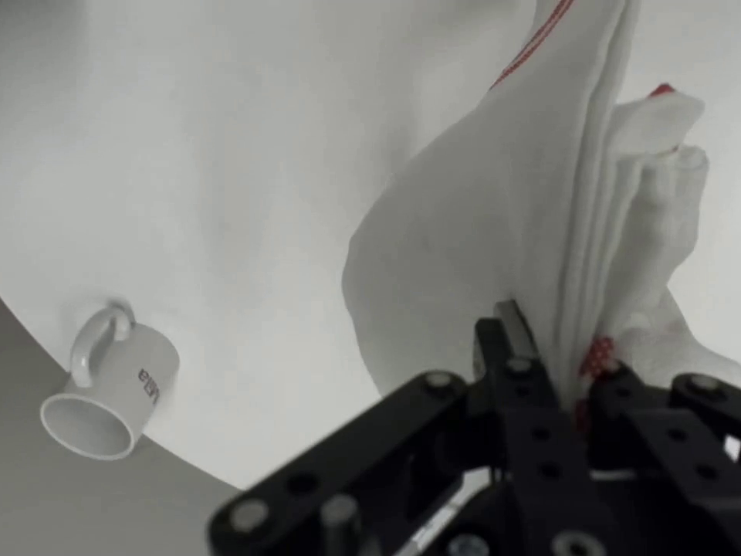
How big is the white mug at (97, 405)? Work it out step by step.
Actual size ≈ 13.0 cm
Opposite edges: (71, 451), (144, 325)
Size in pixels = √((144 - 71)² + (451 - 325)²) = 146 px
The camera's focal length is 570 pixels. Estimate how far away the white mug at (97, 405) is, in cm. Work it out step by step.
Depth = focal length × actual size / size in pixels = 570 × 13.0 / 146 = 50.8 cm
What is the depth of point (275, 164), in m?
0.439
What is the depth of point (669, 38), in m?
0.360
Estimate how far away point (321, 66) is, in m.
0.393
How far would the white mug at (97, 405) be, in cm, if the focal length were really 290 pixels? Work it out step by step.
Depth = focal length × actual size / size in pixels = 290 × 13.0 / 146 = 25.8 cm
